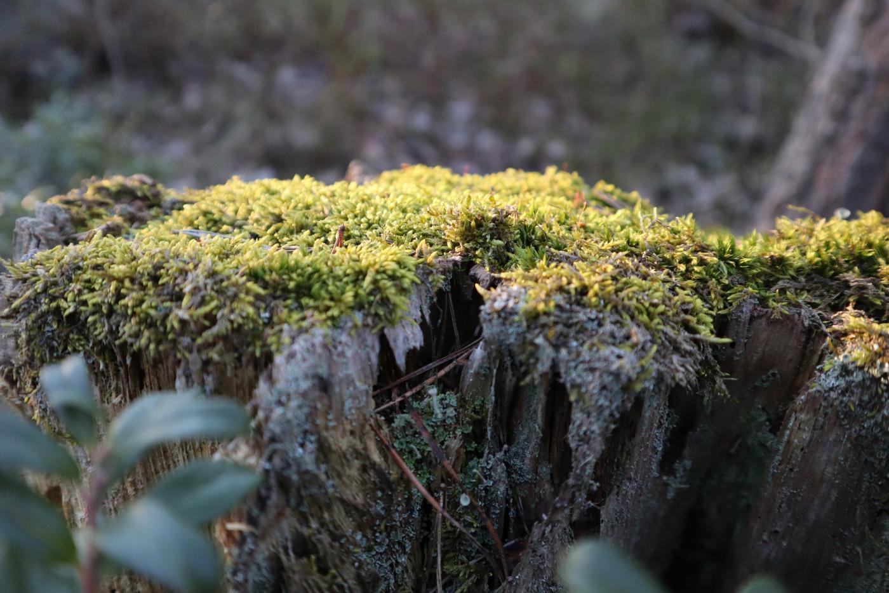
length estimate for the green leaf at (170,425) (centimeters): 2.3
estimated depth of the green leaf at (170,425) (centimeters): 12.0
